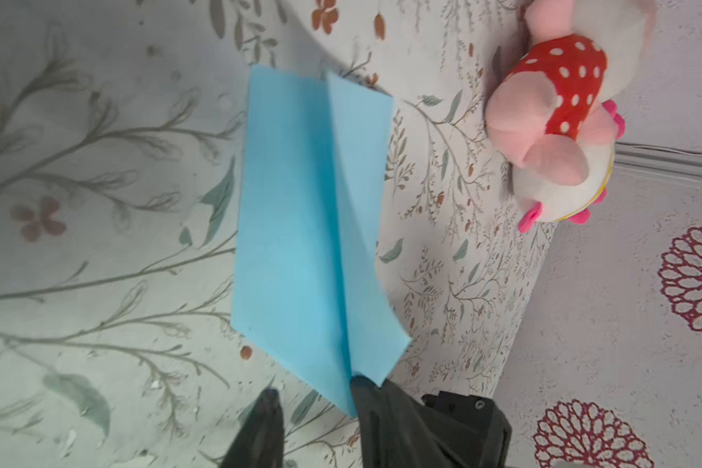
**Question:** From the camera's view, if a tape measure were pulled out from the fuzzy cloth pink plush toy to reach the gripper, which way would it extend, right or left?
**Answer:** left

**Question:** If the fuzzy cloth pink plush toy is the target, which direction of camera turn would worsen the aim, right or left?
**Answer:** left

